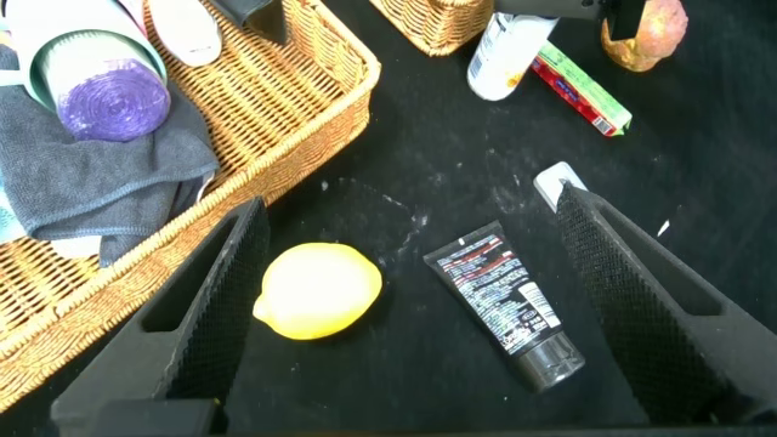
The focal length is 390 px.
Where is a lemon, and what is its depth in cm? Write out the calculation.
Position in the image: (317, 289)
Endpoints: (281, 334), (351, 246)
Span in pixels = sqrt((351 - 281)**2 + (334 - 246)**2) = 112 px
Actual span ~ 7.4 cm
Depth = focal length * actual span / span in pixels = 390 * 7.4 / 112 = 25.8 cm
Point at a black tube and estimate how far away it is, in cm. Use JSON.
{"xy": [504, 301], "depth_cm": 29.4}
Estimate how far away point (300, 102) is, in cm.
35.7
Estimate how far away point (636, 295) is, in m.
0.09
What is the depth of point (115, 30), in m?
0.24
